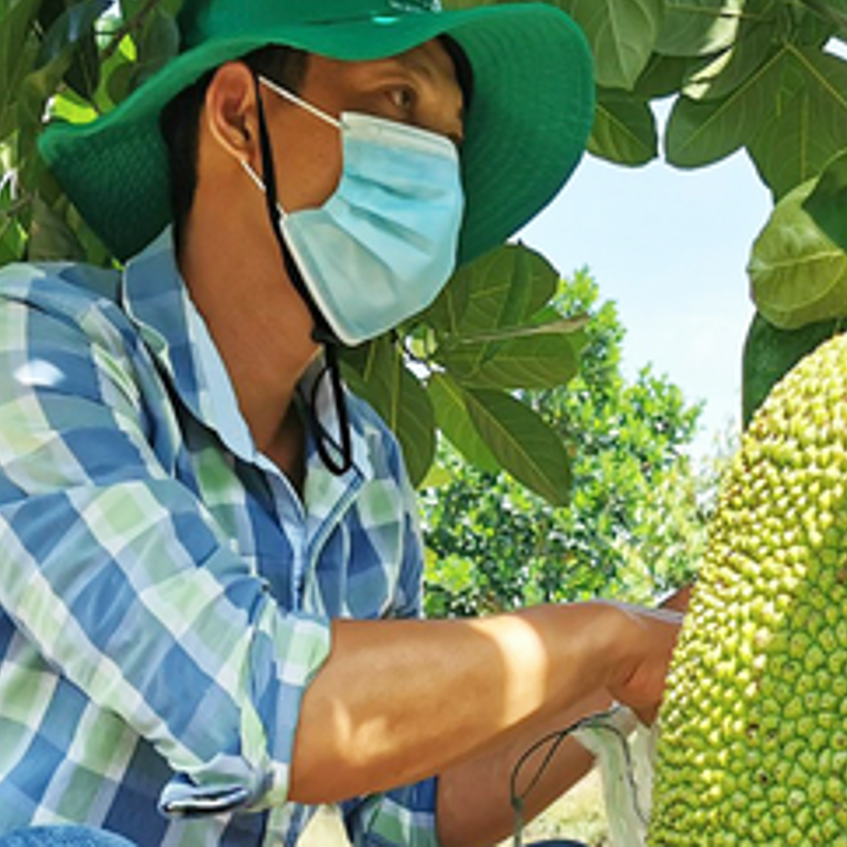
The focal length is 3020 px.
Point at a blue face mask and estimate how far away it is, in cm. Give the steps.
Position in the image: (376, 225)
Endpoints: (362, 341), (390, 124)
Size in pixels = √((390 - 362)² + (341 - 124)²) = 219 px
Physical size ≈ 13.0 cm
Depth = focal length · physical size / size in pixels = 3020 · 13.0 / 219 = 179.3 cm
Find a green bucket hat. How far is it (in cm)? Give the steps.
Position in the image: (351, 22)
Endpoints: (43, 134), (589, 64)
Size in pixels = √((589 - 43)² + (134 - 64)²) = 550 px
Physical size ≈ 33.2 cm
Depth = focal length · physical size / size in pixels = 3020 · 33.2 / 550 = 182.3 cm
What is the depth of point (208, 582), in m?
1.498
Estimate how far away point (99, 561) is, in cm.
149.8
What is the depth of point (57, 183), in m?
1.880
